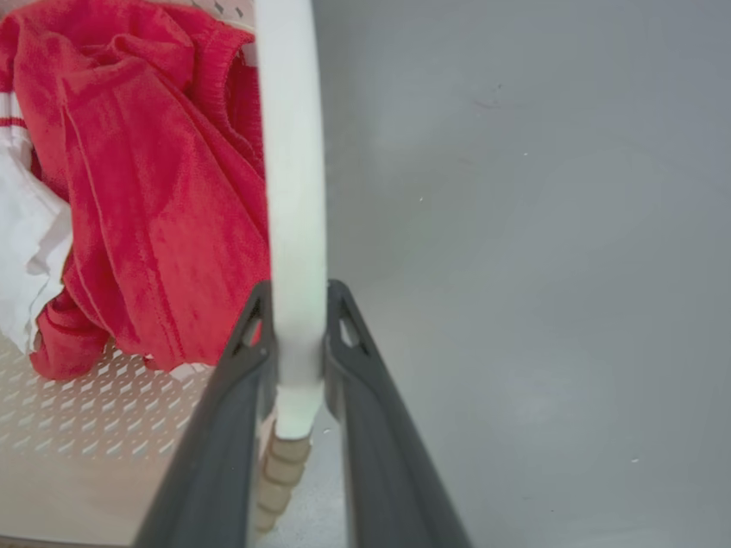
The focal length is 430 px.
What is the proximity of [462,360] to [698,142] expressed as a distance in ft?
0.565

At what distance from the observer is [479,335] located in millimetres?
283

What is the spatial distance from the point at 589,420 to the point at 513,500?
3.05 inches

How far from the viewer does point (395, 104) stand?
0.794 ft

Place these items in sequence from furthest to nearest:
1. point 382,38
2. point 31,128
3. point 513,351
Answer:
point 513,351 → point 382,38 → point 31,128

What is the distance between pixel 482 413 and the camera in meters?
0.303

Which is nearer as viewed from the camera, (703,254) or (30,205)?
(30,205)

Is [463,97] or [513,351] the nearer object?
[463,97]

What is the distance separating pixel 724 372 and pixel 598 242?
122 mm

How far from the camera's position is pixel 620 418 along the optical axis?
0.992 feet

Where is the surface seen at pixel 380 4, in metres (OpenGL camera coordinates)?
(0.008, 0.144, -0.230)

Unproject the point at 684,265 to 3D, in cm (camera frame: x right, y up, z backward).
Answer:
(17.9, 0.5, -27.1)

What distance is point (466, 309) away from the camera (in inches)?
10.83

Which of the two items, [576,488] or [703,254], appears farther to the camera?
[576,488]

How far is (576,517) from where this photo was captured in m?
0.321

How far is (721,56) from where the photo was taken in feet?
0.775

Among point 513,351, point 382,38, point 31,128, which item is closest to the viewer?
point 31,128

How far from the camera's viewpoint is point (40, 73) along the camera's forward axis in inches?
6.71

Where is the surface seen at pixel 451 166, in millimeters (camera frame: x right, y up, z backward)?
(47, 61, -250)

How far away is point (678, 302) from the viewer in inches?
10.92

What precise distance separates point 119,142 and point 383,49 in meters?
0.148

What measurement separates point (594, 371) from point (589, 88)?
0.168 m

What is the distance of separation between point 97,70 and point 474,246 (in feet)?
0.710
